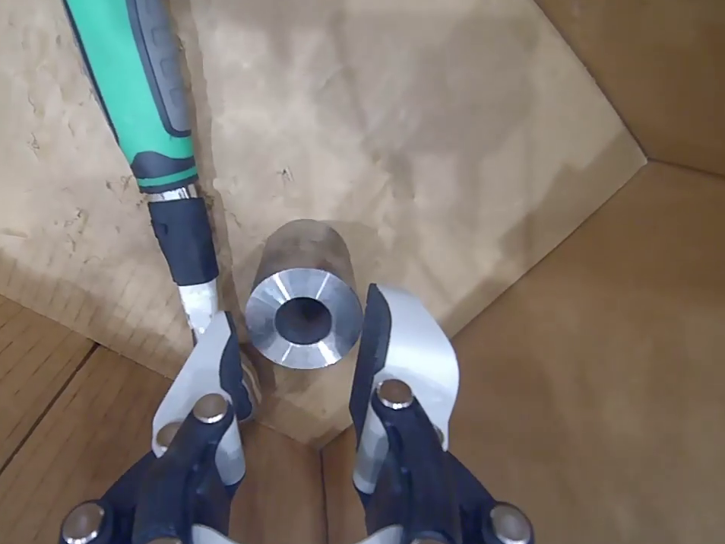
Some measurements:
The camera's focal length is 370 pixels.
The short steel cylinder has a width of 1.4 inches.
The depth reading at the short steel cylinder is 5.0 inches.
